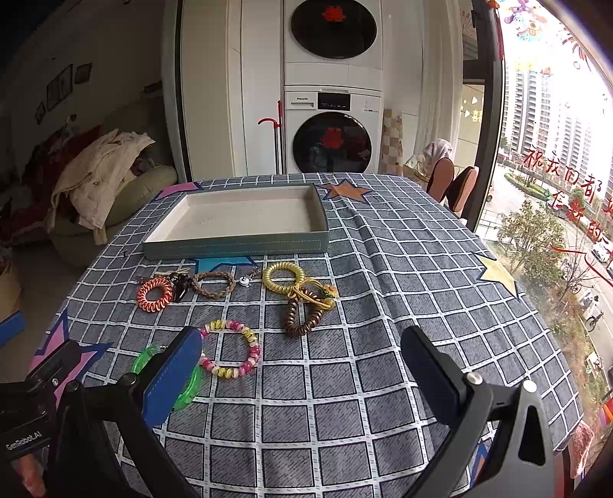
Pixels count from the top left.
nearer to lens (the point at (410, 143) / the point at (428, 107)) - The point at (428, 107).
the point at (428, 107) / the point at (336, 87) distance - 559 mm.
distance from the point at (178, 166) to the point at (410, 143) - 1530 mm.
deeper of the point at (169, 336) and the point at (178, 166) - The point at (178, 166).
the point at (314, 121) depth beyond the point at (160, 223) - 868 mm.
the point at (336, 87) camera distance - 1098 mm.
